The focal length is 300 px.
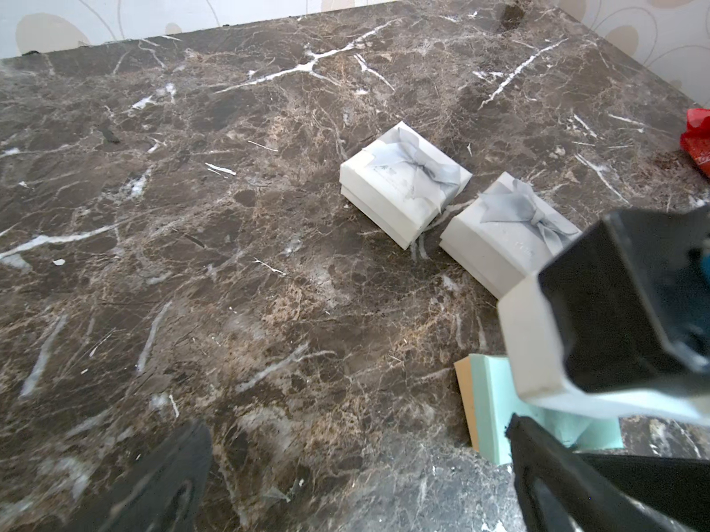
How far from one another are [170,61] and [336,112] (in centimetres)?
17.1

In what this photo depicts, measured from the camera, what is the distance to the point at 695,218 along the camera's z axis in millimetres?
60

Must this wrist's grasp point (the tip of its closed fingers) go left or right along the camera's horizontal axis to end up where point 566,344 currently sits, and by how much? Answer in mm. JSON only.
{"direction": "right", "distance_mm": 44}

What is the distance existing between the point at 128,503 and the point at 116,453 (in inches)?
4.86

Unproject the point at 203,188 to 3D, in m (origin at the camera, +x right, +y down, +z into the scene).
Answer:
(-0.118, -0.057, 0.234)

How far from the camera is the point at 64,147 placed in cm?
23.3

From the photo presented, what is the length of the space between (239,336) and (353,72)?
29.4cm

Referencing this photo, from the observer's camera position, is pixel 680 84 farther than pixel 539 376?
Yes

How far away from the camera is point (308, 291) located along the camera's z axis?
0.21 meters

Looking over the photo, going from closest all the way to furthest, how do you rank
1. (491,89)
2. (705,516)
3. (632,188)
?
(705,516), (632,188), (491,89)

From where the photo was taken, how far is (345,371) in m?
0.19

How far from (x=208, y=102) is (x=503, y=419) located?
0.33 meters

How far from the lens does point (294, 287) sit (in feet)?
0.68

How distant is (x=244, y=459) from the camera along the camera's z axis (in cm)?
16.0

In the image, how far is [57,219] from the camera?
0.674ft

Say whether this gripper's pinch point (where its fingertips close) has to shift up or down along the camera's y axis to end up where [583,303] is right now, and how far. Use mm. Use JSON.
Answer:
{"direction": "up", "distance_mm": 42}

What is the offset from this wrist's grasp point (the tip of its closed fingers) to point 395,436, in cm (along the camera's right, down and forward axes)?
(2.2, 4.4, 8.0)

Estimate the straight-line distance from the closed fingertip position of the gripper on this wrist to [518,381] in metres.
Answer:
0.05

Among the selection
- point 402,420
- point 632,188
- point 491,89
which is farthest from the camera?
point 491,89

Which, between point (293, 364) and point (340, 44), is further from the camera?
point (340, 44)

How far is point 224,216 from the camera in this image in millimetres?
226

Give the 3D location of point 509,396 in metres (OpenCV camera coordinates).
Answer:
(0.081, 0.064, 0.156)

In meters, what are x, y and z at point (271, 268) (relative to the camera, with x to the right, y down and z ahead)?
(-0.059, 0.002, 0.212)

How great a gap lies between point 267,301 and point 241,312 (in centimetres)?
1.7

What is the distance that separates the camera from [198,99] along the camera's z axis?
277 mm

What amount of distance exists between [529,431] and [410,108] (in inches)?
12.16

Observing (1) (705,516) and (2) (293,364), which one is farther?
(2) (293,364)
